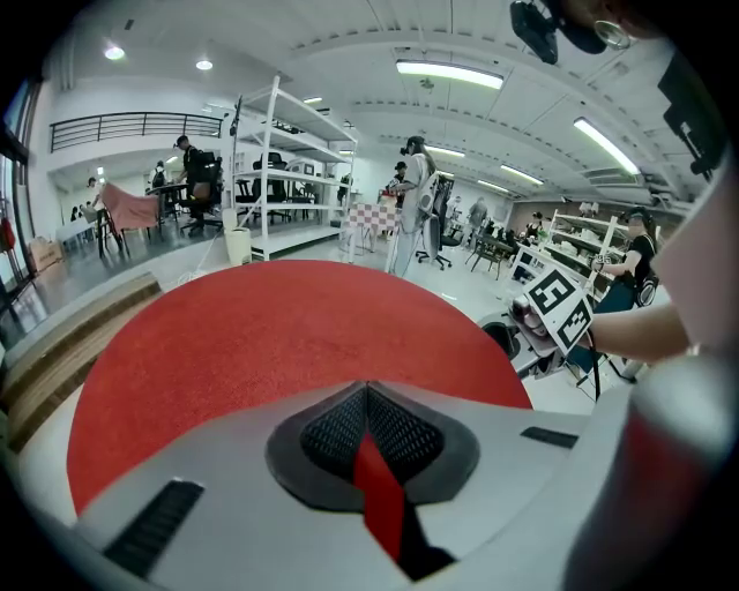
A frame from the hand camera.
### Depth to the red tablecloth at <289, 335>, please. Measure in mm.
~173 mm

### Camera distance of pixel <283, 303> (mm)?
~217 mm

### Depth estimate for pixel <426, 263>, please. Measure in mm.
~2690 mm

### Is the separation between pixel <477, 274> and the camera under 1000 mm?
no

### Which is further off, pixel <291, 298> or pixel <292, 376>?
pixel <291, 298>

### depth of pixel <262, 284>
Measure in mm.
~248 mm

